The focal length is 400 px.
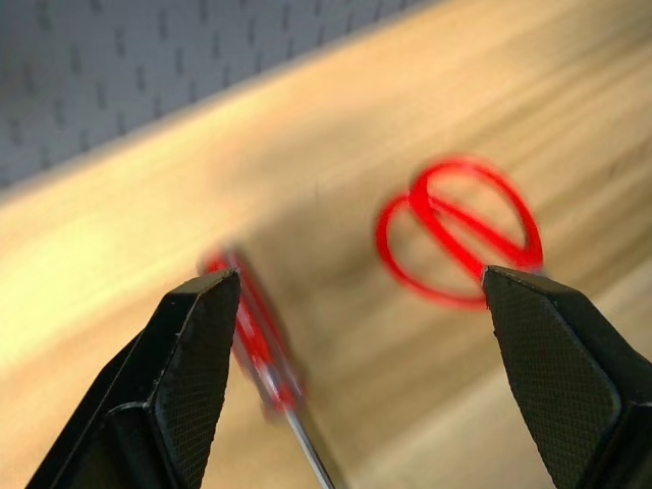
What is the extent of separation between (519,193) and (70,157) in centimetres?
27.8

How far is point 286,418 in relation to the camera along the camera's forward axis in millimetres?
190

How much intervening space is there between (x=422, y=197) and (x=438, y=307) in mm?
67

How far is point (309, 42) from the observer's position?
0.280 meters

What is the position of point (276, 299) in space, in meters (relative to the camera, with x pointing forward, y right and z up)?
(0.216, -0.026, -0.027)

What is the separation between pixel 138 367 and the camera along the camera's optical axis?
64 mm

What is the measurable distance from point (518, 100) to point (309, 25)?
0.150 metres

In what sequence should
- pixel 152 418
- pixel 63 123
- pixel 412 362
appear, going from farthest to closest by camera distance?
pixel 63 123 → pixel 412 362 → pixel 152 418

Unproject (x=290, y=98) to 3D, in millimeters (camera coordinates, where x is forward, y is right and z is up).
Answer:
(276, -24, 103)

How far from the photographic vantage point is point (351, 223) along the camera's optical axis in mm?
234

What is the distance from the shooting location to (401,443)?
18.6cm

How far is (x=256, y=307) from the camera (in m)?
0.211

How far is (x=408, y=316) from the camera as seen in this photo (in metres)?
0.211

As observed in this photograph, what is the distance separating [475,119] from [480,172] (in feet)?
0.139

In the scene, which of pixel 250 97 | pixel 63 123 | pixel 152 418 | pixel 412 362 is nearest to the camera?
pixel 152 418

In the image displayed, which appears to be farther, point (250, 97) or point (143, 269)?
point (250, 97)

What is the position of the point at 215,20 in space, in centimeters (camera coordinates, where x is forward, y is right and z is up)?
(23.5, -6.5, 13.4)

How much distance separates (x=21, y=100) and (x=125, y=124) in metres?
0.054

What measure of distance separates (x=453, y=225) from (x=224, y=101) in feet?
0.573

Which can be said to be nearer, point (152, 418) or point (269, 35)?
point (152, 418)

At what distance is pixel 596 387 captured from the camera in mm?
63

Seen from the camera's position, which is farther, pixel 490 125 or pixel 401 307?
pixel 490 125

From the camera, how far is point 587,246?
0.738 ft
